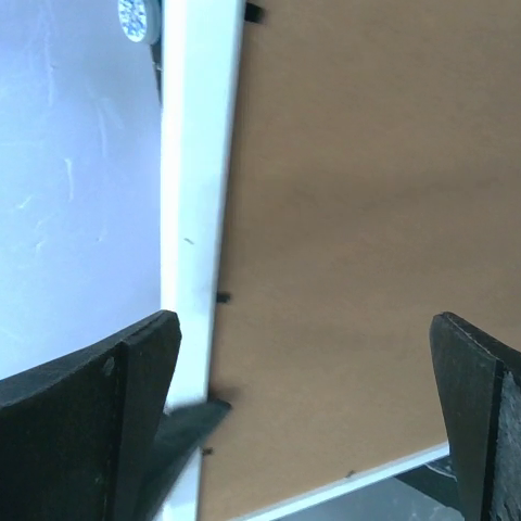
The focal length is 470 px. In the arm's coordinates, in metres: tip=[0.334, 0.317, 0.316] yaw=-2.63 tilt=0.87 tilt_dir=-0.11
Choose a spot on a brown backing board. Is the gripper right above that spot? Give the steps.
Brown backing board: pixel (480, 141)
Going straight down, the gripper lands at: (459, 238)
Error right in the picture ≈ 0.007 m
Error up in the picture ≈ 0.045 m
Picture right, in the arm's axes = (cos(yaw), sin(yaw)) = (cos(-2.63), sin(-2.63)) = (-0.872, -0.490)
Picture up, in the arm's axes = (-sin(yaw), cos(yaw)) = (0.490, -0.872)
Move = error right × picture right + error up × picture up = 0.007 × (-0.872, -0.490) + 0.045 × (0.490, -0.872) = (0.016, -0.043) m
New position = tip + move = (0.334, 0.317) + (0.016, -0.043) = (0.350, 0.274) m
Length of the move = √(0.016² + (-0.043)²) = 0.046 m
Lined up (within 0.02 m)? 0.046 ≥ 0.02, so no
